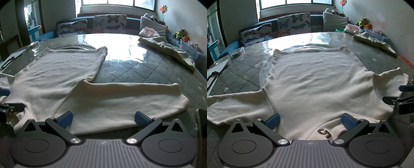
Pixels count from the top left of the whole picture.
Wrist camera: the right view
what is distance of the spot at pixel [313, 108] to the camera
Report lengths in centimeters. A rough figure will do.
~17 centimeters.

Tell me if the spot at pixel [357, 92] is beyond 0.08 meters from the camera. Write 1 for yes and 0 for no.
1

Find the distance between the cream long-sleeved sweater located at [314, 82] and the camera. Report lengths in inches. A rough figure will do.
~8 inches.

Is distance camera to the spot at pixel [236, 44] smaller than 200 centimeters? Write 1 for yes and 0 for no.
1

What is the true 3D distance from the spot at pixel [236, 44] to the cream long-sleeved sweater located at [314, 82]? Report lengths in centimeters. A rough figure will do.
~165 centimeters.

